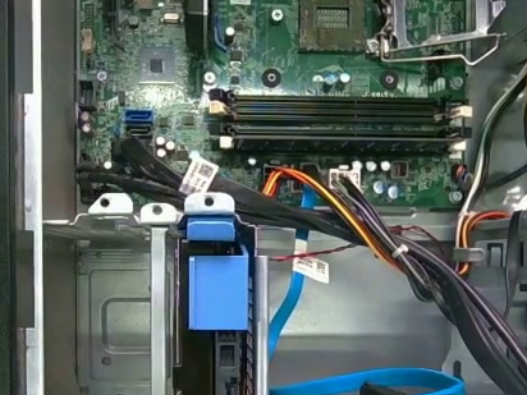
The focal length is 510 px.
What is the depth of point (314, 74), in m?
0.32
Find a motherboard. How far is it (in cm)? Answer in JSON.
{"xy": [243, 64], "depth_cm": 31.8}
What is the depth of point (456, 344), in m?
0.28
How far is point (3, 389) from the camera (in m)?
0.16
